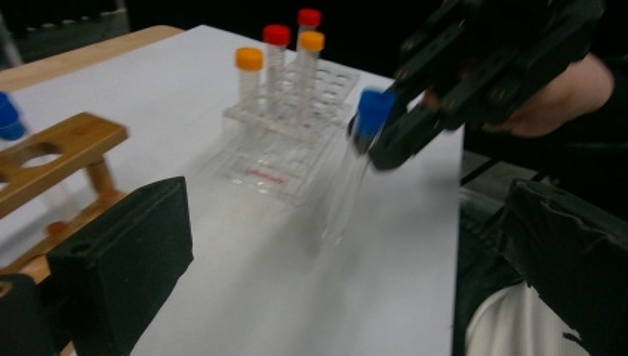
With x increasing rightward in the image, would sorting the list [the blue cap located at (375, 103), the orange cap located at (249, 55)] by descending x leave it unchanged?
yes

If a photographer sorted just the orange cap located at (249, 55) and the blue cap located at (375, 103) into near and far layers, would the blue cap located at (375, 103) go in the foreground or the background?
the foreground

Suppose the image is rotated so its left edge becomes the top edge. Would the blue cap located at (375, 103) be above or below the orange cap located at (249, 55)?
below

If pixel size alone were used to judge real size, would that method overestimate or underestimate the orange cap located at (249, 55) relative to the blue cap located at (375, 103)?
underestimate

